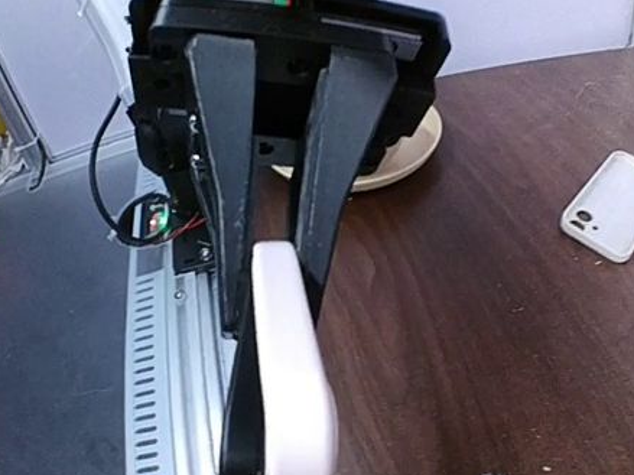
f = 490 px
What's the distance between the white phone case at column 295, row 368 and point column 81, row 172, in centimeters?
The Euclidean distance from the white phone case at column 295, row 368 to point column 81, row 172 measures 62.2cm.

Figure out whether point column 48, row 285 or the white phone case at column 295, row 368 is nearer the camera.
For the white phone case at column 295, row 368 versus point column 48, row 285, closer to the camera is the white phone case at column 295, row 368.

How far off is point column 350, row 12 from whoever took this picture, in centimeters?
Along the camera's viewing axis, point column 350, row 12 is 14.0cm out.

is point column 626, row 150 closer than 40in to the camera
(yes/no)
Yes.

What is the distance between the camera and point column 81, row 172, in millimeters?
The range from the camera to point column 81, row 172 is 606mm.

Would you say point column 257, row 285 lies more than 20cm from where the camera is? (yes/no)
No.

